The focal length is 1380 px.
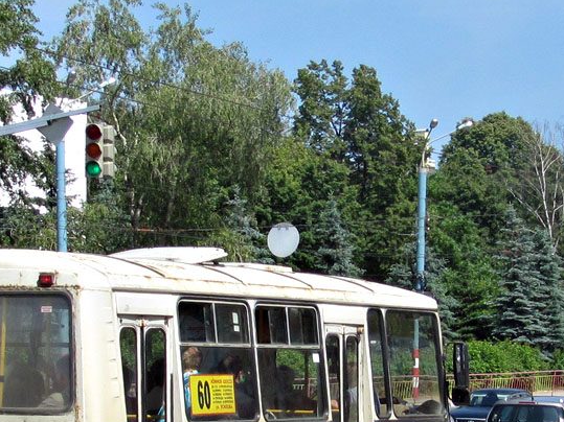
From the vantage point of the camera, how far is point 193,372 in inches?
406

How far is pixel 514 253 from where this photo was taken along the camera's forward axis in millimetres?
66056

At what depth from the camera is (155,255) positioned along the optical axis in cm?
1165

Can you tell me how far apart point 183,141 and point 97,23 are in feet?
20.0

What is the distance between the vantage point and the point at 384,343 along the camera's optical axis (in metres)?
13.0

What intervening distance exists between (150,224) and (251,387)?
47.8m

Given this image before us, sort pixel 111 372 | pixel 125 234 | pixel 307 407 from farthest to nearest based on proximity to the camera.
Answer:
pixel 125 234 > pixel 307 407 > pixel 111 372

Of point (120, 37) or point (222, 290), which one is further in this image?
point (120, 37)

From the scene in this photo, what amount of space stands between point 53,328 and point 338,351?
357 centimetres

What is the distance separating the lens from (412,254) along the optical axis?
69529 millimetres

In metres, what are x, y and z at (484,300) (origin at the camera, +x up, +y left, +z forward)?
(-4.47, -10.05, 69.82)

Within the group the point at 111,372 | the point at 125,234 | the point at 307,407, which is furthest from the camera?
the point at 125,234

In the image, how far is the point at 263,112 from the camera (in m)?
59.2

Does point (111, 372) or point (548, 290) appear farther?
point (548, 290)

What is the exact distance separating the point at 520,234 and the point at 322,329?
54673 mm

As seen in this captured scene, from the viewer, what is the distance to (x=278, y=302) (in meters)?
11.5

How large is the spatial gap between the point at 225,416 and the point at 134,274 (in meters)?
1.45

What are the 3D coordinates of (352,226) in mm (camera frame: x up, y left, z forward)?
(-854, -3869, 77460)

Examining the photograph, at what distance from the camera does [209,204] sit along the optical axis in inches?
2321

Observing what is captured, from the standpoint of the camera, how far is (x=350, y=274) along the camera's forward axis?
63670 millimetres

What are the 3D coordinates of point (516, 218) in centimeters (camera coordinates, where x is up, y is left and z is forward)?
(-43, -1176, 7113)

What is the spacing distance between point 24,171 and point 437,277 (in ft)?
75.3

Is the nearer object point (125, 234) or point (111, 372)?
point (111, 372)
